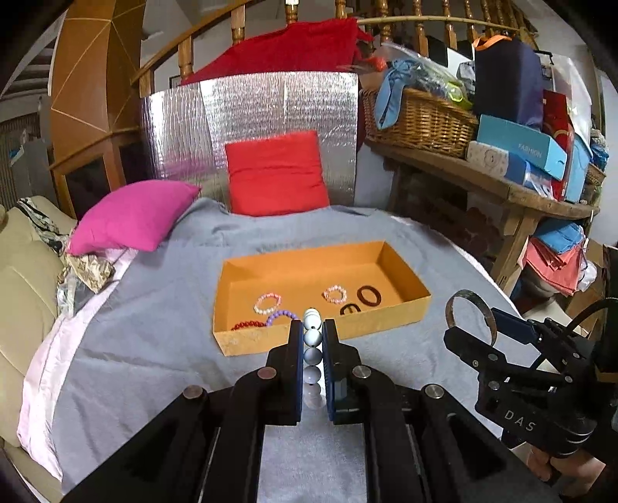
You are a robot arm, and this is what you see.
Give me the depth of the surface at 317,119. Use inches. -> Close to 36.7 in.
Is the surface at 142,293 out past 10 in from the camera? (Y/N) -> Y
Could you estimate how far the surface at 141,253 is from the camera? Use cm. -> About 57.9 cm.
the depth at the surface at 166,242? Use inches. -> The surface at 166,242 sits about 24.2 in away.
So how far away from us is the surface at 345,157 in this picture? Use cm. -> Close to 105.6 cm.
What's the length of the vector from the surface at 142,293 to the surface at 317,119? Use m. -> Approximately 0.971 m.
